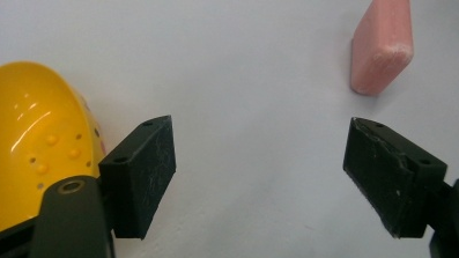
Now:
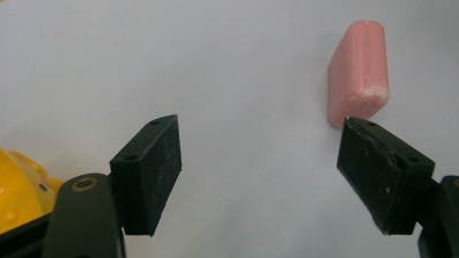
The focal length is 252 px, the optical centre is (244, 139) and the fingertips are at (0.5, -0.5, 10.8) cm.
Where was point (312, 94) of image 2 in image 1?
[335, 63]
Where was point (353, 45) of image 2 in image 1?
[379, 10]
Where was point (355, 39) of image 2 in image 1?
[381, 5]
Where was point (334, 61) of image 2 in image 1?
[358, 33]
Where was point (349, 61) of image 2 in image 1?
[374, 24]
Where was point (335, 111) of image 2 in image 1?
[358, 73]
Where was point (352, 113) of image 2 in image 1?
[375, 74]
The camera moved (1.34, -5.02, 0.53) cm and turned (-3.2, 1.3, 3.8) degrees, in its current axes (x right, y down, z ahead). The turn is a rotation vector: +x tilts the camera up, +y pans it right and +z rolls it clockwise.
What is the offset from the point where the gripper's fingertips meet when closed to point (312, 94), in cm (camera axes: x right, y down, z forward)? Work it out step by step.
In image 1: (335, 63)
Lens distortion: small
Corrected for the turn = (335, 63) rotated by (3.2, -1.3, -3.8) degrees = (325, 42)
Parallax in y = 42 − 94 = -52 px
Pixels from centre = 42 − 139 = -97 px
Depth = (focal length × move down − pixels from centre × move ahead) / parallax = (252 × (-5.02) − (-97) × 0.53) / (-52) = (-1265.04 − (-51.41)) / (-52) = -1213.63 / (-52) = 23.3 cm
Right of the camera = (x − centre x) × depth / focal length = (312 − 244) × 23.3 / 252 = 6.3 cm
Down from the camera = (y − centre y) × depth / focal length = (94 − 139) × 23.3 / 252 = -4.2 cm
Offset = (right, down, depth) − fingertips = (6.3, -4.2, 23.3) − (0.5, -0.5, 10.8) = (5.8, -3.7, 12.5) cm
Between the fingers? no
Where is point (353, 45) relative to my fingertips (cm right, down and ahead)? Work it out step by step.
In image 1: (379, 10)
Lens distortion: small
Corrected for the turn = (379, 10) rotated by (3.2, -1.3, -3.8) degrees = (366, -15)
Parallax in y = -15 − 45 = -60 px
Pixels from centre = -15 − 139 = -154 px
Depth = (focal length × move down − pixels from centre × move ahead) / parallax = (252 × (-5.02) − (-154) × 0.53) / (-60) = (-1265.04 − (-81.62)) / (-60) = -1183.42 / (-60) = 19.7 cm
Right of the camera = (x − centre x) × depth / focal length = (353 − 244) × 19.7 / 252 = 8.5 cm
Down from the camera = (y − centre y) × depth / focal length = (45 − 139) × 19.7 / 252 = -7.3 cm
Offset = (right, down, depth) − fingertips = (8.5, -7.3, 19.7) − (0.5, -0.5, 10.8) = (8.0, -6.8, 8.9) cm
Between the fingers? no
